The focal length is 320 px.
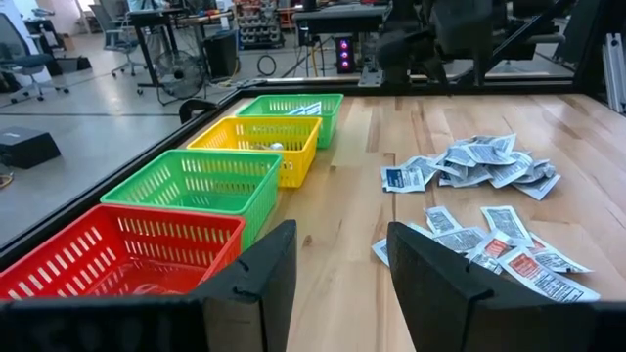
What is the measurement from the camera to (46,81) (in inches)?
164.54

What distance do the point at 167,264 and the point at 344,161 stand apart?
0.260 metres

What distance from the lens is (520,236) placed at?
297 millimetres

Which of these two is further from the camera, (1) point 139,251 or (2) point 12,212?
(2) point 12,212

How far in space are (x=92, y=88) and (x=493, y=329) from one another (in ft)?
18.194

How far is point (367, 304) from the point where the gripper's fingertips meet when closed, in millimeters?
159

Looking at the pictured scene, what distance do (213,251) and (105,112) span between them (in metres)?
3.923

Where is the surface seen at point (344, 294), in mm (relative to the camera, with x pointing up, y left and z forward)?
(-94, -23, 255)

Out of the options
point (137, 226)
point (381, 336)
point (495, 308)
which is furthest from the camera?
point (137, 226)

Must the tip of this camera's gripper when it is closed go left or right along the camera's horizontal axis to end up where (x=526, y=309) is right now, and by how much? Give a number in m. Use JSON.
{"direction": "right", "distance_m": 0.021}

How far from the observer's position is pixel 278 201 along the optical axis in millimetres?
376

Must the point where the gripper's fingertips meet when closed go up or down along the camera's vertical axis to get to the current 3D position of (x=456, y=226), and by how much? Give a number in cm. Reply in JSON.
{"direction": "down", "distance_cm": 2.8}

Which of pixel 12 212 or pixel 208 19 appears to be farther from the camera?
pixel 208 19

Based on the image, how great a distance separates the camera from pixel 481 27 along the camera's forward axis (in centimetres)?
30.2

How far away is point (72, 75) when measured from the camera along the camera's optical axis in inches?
182.23

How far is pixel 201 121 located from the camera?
61.4cm

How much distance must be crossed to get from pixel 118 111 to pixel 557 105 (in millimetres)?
3872

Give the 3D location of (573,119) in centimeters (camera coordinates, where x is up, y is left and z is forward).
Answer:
(9.9, -43.2, 52.5)

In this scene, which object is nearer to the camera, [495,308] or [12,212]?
[495,308]

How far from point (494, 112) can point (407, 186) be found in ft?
1.056

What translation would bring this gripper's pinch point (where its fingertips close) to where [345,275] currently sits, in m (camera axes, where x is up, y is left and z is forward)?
(-0.064, -0.016, 0.164)

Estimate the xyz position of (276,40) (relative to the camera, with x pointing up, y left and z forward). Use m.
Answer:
(1.936, 0.557, 4.428)

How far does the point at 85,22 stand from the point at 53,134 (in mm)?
2788

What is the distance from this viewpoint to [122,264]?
0.300 meters

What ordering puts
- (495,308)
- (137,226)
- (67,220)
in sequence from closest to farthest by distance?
(495,308)
(137,226)
(67,220)

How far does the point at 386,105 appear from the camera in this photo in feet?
2.134

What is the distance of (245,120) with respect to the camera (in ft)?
1.576
